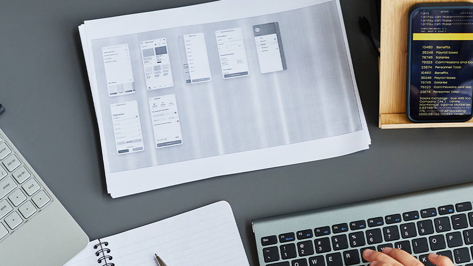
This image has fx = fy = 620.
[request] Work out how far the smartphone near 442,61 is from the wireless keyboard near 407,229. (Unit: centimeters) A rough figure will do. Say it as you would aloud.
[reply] eighteen centimetres
